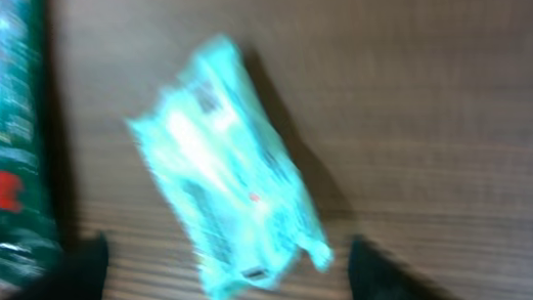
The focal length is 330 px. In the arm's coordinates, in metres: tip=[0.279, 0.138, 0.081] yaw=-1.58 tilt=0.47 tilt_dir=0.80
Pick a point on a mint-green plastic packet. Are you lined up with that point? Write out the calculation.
Mint-green plastic packet: pixel (225, 174)
Where the gripper would land: (278, 187)
Error right in the picture ≈ -0.027 m
Error up in the picture ≈ 0.003 m
Picture right, in the arm's axes = (cos(yaw), sin(yaw)) = (cos(-1.58), sin(-1.58)) = (-0.009, -1.000)
Picture up, in the arm's axes = (-sin(yaw), cos(yaw)) = (1.000, -0.009)
Move = error right × picture right + error up × picture up = -0.027 × (-0.009, -1.000) + 0.003 × (1.000, -0.009) = (0.003, 0.027) m
Target = tip + move = (0.279, 0.138) + (0.003, 0.027) = (0.282, 0.165) m
Length of the move = √(0.003² + 0.027²) = 0.027 m
Lined up (within 0.02 m)? 0.027 ≥ 0.02, so no
